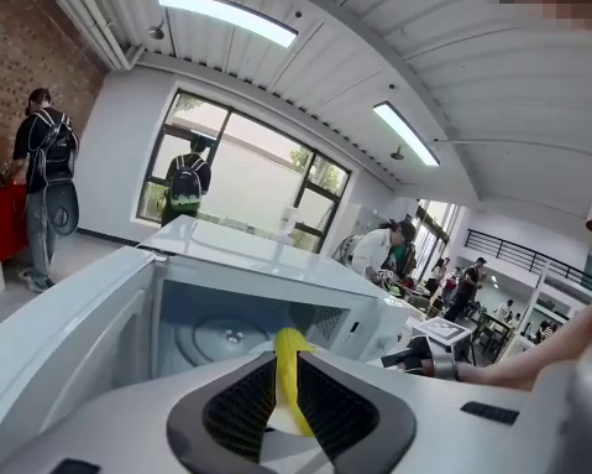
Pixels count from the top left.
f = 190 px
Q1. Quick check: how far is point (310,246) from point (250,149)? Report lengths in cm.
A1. ~231.8 cm.

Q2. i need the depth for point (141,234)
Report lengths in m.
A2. ~2.509 m.

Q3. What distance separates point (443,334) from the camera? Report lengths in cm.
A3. ~19.7 cm.

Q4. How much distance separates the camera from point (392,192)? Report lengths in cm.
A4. ~422.5 cm.

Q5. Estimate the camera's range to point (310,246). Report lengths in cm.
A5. ~413.5 cm.

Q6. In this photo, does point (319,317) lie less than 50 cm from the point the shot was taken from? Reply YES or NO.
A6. YES.

